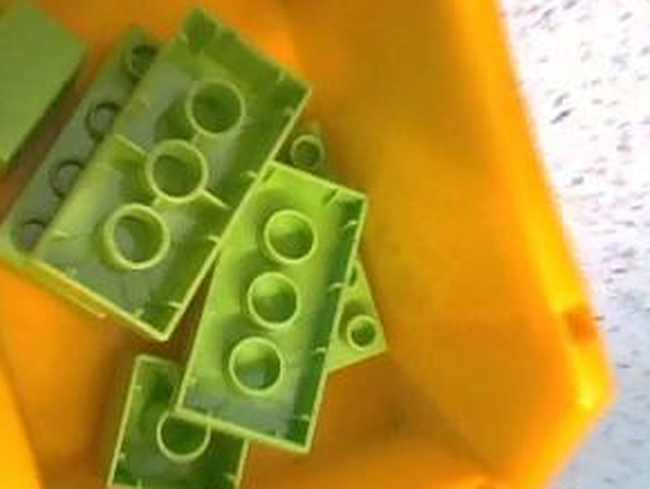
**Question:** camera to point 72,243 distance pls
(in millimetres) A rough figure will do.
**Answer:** ~181 millimeters

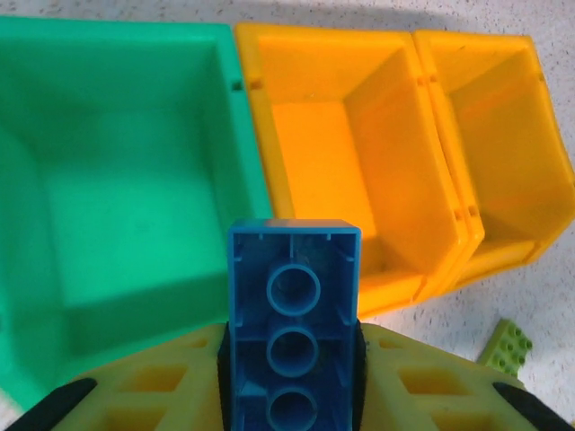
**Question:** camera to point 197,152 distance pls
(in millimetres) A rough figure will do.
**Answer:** ~241 millimeters

